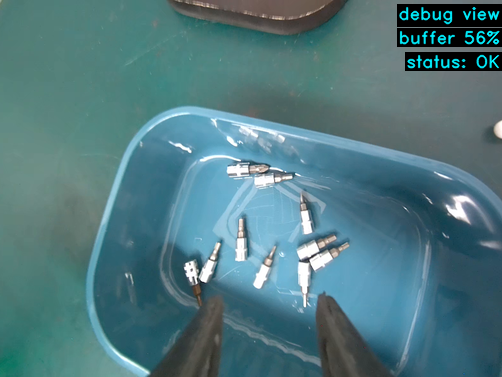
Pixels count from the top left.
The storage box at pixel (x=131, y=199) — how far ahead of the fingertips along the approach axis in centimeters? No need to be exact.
Looks like 8 cm.
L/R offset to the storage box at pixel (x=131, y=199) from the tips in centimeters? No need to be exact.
Estimate: 11 cm to the left.
